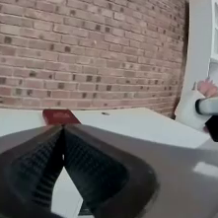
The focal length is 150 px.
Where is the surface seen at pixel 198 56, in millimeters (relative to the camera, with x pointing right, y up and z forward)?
(967, 472, 1480)

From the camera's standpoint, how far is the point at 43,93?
85.3 centimetres

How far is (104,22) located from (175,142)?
858 mm

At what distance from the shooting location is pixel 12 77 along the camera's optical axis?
70.7 cm

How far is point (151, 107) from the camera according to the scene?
4.978 ft

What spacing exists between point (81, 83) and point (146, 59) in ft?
2.107

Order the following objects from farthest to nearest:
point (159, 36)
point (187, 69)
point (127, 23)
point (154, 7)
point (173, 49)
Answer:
point (187, 69)
point (173, 49)
point (159, 36)
point (154, 7)
point (127, 23)

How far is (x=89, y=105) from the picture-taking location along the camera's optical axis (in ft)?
3.552

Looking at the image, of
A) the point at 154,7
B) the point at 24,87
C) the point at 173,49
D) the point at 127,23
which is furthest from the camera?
the point at 173,49

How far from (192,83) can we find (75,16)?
54.77 inches

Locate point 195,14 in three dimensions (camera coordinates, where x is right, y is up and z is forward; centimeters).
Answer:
(102.7, 92.9, 139.2)

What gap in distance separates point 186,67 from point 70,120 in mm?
1426

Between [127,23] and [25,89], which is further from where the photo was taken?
[127,23]

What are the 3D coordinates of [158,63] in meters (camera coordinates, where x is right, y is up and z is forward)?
(0.476, 0.398, 1.387)

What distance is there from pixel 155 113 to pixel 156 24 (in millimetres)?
783

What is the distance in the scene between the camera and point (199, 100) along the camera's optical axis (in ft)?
0.776

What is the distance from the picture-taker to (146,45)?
1.224 metres

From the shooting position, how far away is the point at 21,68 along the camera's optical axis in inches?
28.20

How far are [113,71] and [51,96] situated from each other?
18.95 inches

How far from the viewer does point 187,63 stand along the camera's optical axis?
158.2 centimetres

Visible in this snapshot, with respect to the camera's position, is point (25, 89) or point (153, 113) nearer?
point (25, 89)

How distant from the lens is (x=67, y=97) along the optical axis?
3.138 feet
